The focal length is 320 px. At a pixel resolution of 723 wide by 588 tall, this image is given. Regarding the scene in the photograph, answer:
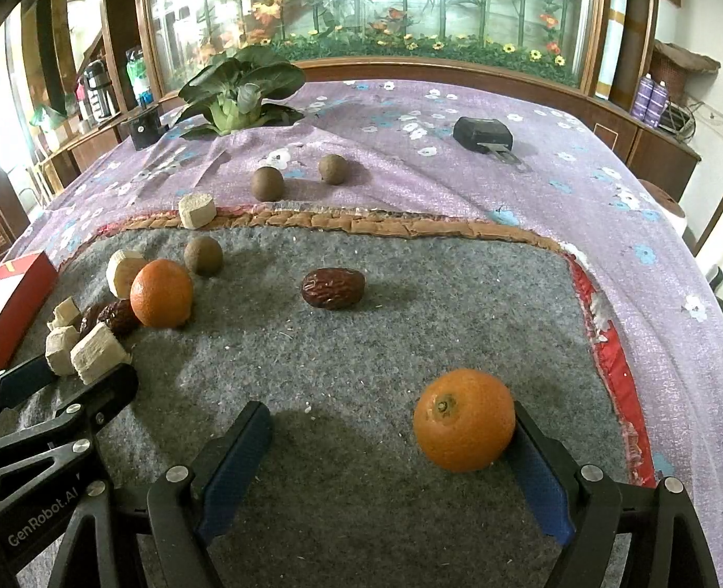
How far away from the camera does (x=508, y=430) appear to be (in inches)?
3.26

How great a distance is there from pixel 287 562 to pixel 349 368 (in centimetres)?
8.0

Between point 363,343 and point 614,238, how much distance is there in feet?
0.689

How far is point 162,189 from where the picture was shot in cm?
26.6

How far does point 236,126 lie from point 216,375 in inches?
12.26

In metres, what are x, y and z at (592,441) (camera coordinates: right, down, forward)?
(0.092, 0.057, 0.094)

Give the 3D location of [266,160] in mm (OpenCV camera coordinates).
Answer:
(-84, -118, 256)

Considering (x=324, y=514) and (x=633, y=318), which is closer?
(x=324, y=514)

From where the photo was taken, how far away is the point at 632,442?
0.088m

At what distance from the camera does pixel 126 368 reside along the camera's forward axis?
117mm

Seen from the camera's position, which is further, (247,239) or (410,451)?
(247,239)

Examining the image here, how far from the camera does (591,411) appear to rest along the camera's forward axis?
0.335ft

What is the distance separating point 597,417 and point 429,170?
8.46 inches

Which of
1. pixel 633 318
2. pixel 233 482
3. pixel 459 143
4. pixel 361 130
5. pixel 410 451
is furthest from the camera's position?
pixel 361 130

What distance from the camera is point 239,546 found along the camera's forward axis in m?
0.080

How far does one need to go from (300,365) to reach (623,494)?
0.409ft

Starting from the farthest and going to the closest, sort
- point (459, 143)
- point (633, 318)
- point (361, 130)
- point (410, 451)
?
point (361, 130), point (459, 143), point (633, 318), point (410, 451)

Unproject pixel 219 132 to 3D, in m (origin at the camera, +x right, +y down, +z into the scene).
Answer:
(-0.177, -0.203, 0.336)

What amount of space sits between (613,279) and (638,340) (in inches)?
2.07

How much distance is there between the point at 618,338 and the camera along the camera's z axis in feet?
0.393

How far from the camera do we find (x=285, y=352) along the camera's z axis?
0.440ft

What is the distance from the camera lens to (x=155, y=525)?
0.046 metres

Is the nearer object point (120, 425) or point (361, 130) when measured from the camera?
point (120, 425)
